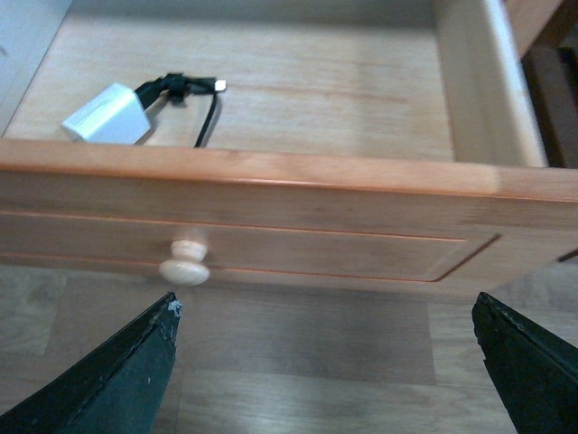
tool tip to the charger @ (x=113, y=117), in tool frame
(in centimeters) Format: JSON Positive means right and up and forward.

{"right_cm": -12.6, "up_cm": 1.1, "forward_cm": 16.3}

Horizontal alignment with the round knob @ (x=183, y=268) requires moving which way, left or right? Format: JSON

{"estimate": "left"}

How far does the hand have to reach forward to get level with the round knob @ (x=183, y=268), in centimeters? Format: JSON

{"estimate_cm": 7.0}

